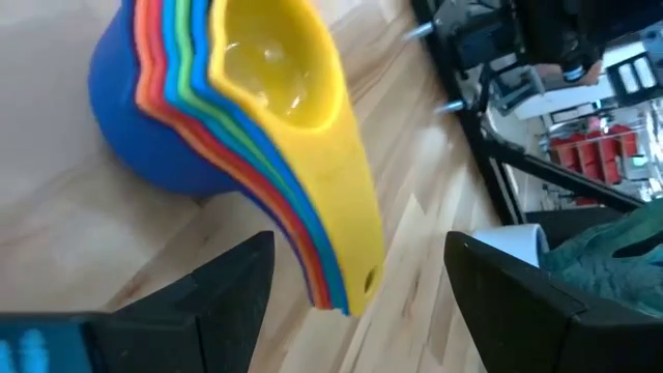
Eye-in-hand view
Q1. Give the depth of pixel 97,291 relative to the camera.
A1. 11.8 centimetres

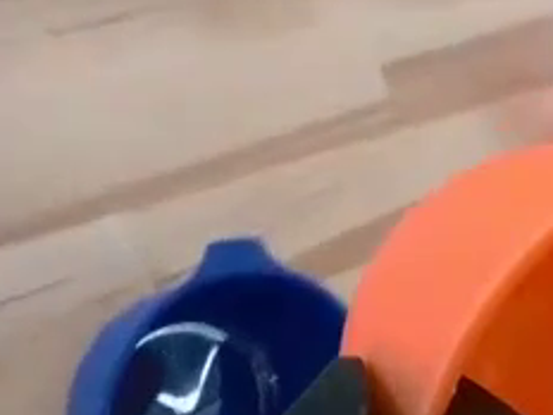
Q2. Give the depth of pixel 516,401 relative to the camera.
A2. 13.2 centimetres

